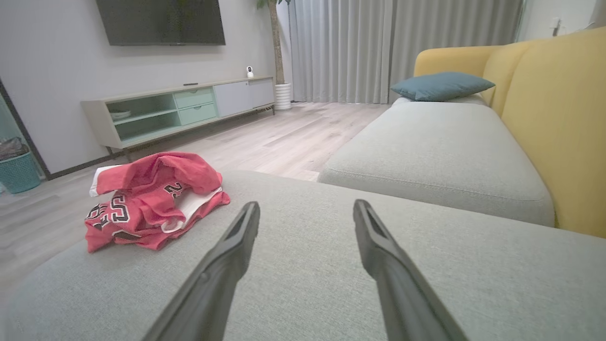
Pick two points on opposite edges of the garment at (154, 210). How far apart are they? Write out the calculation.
True size ≈ 14.1 cm
Edges: (142, 158), (163, 245)
Size in the image = √((163 − 142)² + (245 − 158)²) = 89 px
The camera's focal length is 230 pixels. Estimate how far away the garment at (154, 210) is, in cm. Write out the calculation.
Depth = focal length × true size / size in the image = 230 × 14.1 / 89 = 36.4 cm
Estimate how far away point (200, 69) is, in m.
2.57
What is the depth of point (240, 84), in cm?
265.8
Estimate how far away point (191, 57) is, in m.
2.45
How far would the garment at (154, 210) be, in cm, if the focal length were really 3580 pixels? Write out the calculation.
Depth = focal length × true size / size in the image = 3580 × 14.1 / 89 = 567.2 cm
